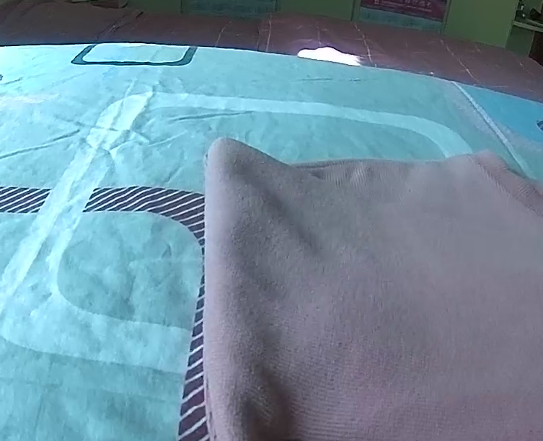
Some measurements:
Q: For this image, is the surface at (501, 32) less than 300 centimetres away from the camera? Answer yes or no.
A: yes
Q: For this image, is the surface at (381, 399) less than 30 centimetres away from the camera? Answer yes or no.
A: yes
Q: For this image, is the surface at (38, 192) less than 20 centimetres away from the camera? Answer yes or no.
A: no
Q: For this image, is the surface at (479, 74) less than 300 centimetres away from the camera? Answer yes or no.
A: yes
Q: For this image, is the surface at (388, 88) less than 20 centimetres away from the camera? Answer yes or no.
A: no
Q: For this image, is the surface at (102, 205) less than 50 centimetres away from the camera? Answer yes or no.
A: yes
